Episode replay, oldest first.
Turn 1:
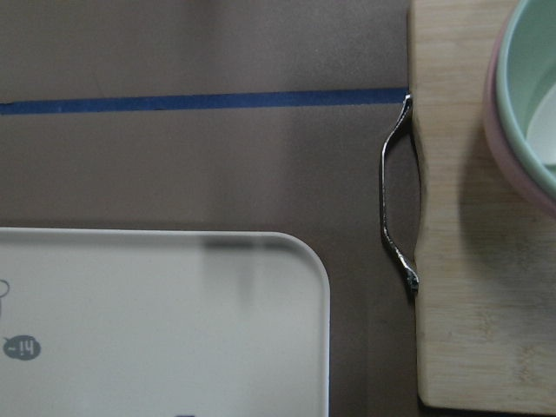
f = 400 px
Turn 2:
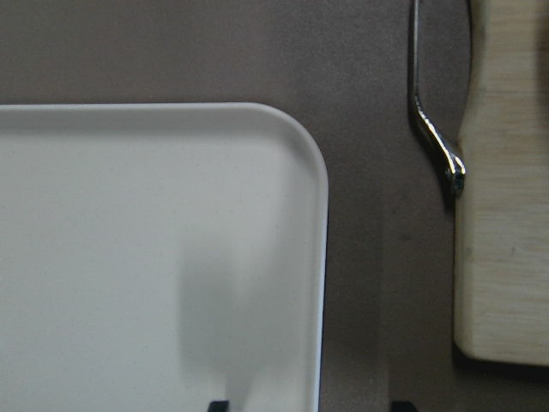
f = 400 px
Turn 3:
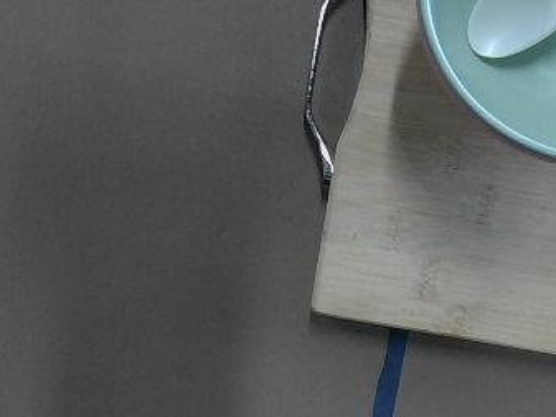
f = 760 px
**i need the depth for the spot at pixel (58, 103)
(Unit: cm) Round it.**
37

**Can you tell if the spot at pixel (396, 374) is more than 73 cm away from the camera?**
no

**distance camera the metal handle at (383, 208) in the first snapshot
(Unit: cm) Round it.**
24

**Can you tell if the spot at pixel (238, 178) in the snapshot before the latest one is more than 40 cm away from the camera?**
no

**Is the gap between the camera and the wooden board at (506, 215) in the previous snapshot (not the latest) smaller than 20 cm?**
yes

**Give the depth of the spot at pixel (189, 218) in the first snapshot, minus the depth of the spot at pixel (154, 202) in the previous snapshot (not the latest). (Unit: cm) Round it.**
8

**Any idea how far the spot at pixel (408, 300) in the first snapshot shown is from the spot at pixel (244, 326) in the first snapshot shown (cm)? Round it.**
10

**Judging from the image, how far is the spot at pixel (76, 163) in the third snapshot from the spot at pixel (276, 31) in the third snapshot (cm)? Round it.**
11

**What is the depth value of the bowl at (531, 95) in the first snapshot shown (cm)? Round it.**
19

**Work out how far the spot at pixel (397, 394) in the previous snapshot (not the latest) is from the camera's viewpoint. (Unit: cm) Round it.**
15

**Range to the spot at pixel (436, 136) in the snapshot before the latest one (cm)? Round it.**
15

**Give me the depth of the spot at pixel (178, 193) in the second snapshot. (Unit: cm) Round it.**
17

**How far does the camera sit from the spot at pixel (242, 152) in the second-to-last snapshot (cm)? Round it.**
17

